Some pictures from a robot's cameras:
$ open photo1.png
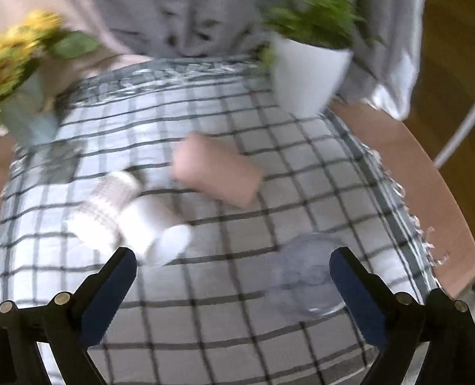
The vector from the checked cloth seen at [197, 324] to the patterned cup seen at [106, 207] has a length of 0.168m.
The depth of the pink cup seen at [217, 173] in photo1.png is 0.277m.
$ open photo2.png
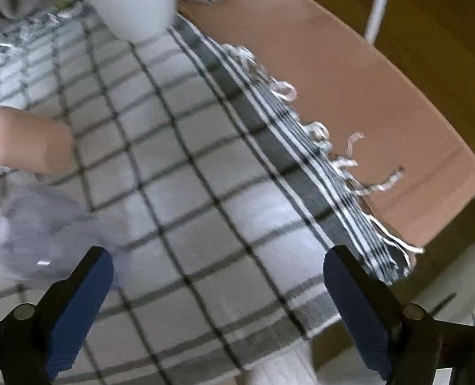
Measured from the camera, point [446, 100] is 0.297m away.
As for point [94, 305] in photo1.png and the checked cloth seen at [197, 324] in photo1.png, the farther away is the checked cloth seen at [197, 324] in photo1.png.
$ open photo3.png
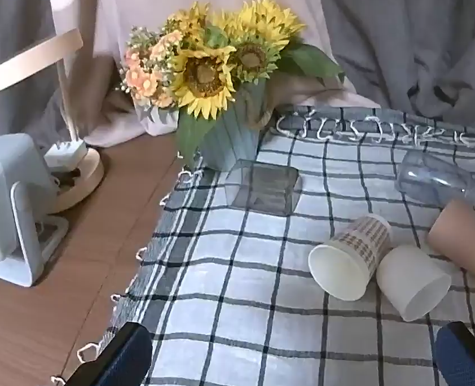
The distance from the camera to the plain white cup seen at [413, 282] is 0.299m.
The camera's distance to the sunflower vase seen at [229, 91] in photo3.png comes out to 0.404m.
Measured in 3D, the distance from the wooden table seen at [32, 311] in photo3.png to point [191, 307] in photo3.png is 0.243m.
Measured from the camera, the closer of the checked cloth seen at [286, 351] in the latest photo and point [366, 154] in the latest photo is the checked cloth seen at [286, 351] in the latest photo.
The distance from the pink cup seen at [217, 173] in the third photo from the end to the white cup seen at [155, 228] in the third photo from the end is 0.098m.
